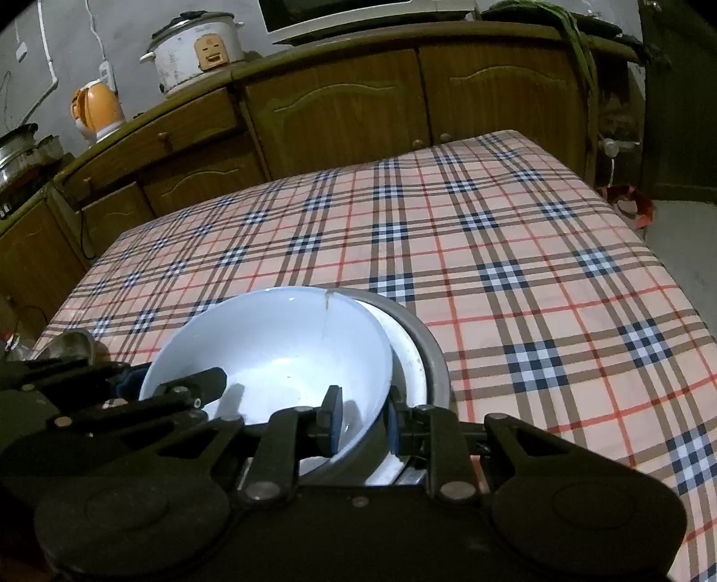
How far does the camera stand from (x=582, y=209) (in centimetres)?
31.8

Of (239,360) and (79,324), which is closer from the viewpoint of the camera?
(239,360)

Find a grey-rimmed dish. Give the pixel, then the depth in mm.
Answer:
[430,344], 179 mm

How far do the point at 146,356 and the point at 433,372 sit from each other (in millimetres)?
297

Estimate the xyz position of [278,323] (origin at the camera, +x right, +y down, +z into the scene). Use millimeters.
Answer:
(-47, 6, 190)

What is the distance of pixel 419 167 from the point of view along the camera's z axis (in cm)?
48.5

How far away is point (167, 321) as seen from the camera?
0.34 m

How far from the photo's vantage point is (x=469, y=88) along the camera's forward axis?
0.53m

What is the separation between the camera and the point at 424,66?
51.4 centimetres

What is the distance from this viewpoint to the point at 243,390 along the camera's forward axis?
185 mm

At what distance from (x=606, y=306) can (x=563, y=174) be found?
0.886ft

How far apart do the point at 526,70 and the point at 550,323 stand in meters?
0.59

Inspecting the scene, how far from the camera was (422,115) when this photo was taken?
0.59 m

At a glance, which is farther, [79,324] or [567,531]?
[79,324]

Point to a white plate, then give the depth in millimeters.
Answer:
(409, 353), 168 millimeters

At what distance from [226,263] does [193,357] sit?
9.75 inches

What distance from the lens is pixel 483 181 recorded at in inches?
16.45

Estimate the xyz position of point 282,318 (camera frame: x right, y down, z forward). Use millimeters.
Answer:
(-45, 3, 188)

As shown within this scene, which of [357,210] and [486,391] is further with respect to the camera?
[357,210]
